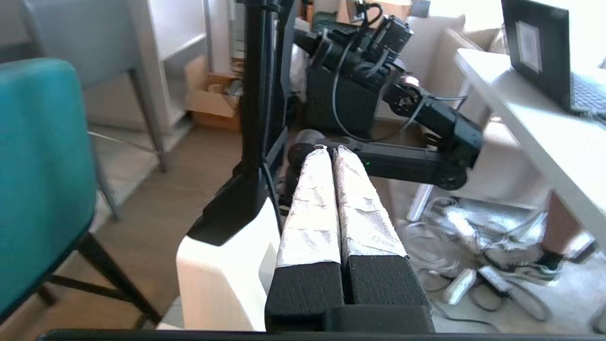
Which is nearer in depth, the teal stool near <40, 180> or the surface at <110, 169>? Answer in a sentence.
Pretty sure it's the teal stool near <40, 180>.
From the camera, how far is the surface at <65, 206>? Tell me briefly.
About 1.4 feet from the camera.
what depth is the surface at <191, 69> at
Tell me briefly.
5.9 feet.
The surface at <308, 118> — depth? Tell me briefly.
Roughly 6.3 feet.
Need the closer of the surface at <85, 297> and the surface at <155, 172> to the camera. Tell me briefly.
The surface at <85, 297>, I think.
How far is it from the teal stool near <40, 180> over to the surface at <308, 118>? Tell me briefly.
approx 5.3 feet
